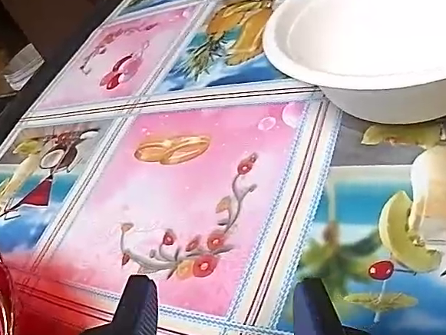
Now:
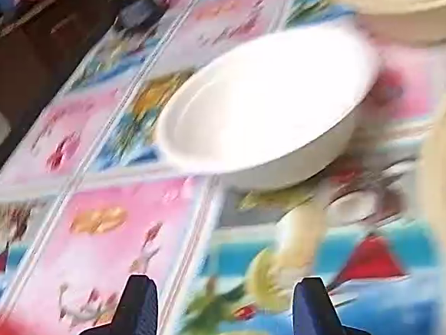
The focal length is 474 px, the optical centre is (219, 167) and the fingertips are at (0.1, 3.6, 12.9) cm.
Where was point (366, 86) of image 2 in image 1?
out of view
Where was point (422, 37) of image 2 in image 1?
out of view
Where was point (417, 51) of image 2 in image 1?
out of view
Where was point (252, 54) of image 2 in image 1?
out of view
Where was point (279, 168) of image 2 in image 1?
[419, 96]
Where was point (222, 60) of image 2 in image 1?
out of view
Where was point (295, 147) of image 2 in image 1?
[443, 75]
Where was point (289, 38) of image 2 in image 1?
out of view
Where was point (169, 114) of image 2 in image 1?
[276, 24]
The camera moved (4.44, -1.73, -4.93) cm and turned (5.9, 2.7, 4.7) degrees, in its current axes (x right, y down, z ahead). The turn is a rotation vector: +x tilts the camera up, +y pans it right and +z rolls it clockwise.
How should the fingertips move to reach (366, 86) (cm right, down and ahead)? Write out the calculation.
In image 1: out of view, so can't triangulate
Estimated depth ~ 21.8 cm
Right of the camera ~ 7.1 cm
Down from the camera ~ -3.9 cm
From the fingertips = (right, down, depth) - fingertips = (7.1, -3.9, 21.8) - (0.1, 3.6, 12.9) = (7.0, -7.5, 8.9) cm
Between the fingers? no
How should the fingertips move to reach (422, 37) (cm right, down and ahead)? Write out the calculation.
In image 1: out of view, so can't triangulate
Estimated depth ~ 29.1 cm
Right of the camera ~ 13.7 cm
Down from the camera ~ -8.8 cm
From the fingertips = (right, down, depth) - fingertips = (13.7, -8.8, 29.1) - (0.1, 3.6, 12.9) = (13.6, -12.4, 16.2) cm
Between the fingers? no
